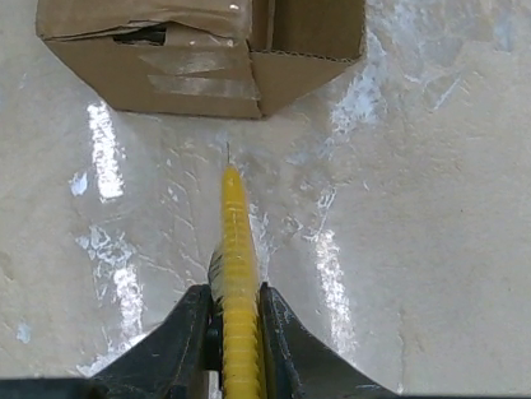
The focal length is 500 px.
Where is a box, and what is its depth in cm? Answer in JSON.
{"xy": [210, 19], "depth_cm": 14.7}
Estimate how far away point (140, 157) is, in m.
0.23
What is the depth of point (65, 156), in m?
0.23
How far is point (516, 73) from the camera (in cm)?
22.2
